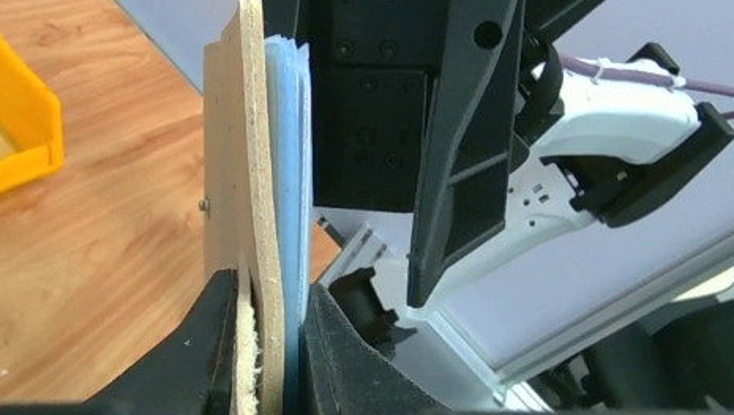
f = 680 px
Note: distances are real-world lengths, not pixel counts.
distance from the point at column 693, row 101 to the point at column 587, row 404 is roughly 220.8 cm
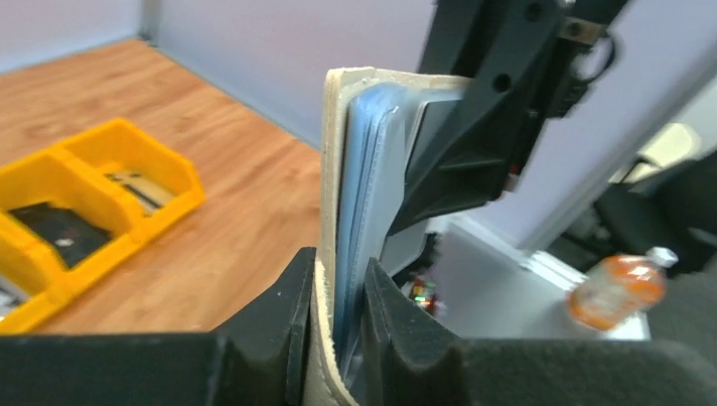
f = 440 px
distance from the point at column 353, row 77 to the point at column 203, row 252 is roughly 57.0 cm
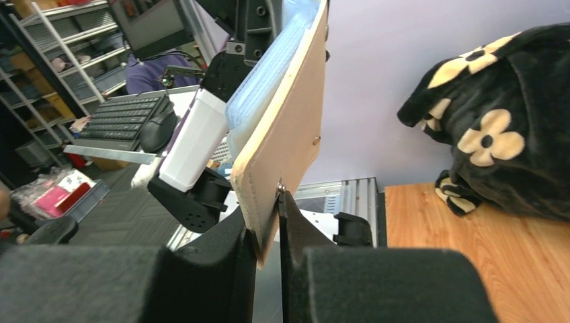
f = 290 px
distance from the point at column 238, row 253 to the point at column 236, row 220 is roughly 2.1 cm
